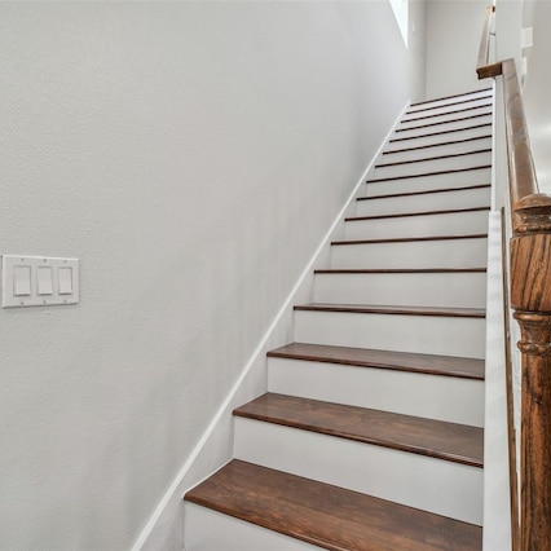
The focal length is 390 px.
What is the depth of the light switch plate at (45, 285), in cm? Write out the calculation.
Edge pixels: (1, 281), (79, 281)
Actual size ≈ 17.2 cm
Apparent size = 79 − 1 = 78 px
Depth = focal length × actual size ÷ apparent size = 390 × 17.2 ÷ 78 = 86.0 cm
